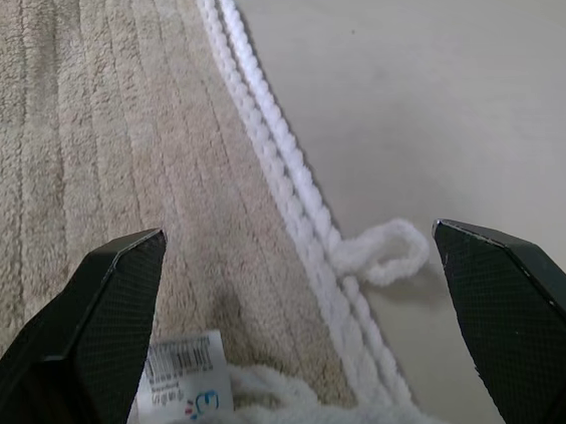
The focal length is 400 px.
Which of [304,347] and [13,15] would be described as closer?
[304,347]

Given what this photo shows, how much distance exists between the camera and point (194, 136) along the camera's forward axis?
6.41 inches

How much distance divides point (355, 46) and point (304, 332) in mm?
177

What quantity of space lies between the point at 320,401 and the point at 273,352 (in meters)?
0.019

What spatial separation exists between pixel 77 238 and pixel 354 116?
134 millimetres

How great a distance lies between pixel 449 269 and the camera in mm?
97

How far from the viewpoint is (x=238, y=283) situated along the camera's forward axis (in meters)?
0.127

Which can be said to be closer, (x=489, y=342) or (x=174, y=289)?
(x=489, y=342)

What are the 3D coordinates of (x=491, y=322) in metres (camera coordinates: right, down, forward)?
(0.040, 0.022, 0.078)

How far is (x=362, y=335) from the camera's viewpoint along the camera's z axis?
12.1 cm

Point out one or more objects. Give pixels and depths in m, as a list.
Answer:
- small white label (185, 374): 0.103 m

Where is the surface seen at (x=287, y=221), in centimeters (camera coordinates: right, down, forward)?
(0.1, 0.3, 14.3)

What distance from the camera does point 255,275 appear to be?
0.424 ft

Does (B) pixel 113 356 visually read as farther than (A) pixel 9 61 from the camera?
No

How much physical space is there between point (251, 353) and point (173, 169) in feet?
0.247

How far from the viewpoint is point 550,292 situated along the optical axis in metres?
0.065

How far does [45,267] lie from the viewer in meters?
0.122

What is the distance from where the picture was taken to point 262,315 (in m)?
0.122
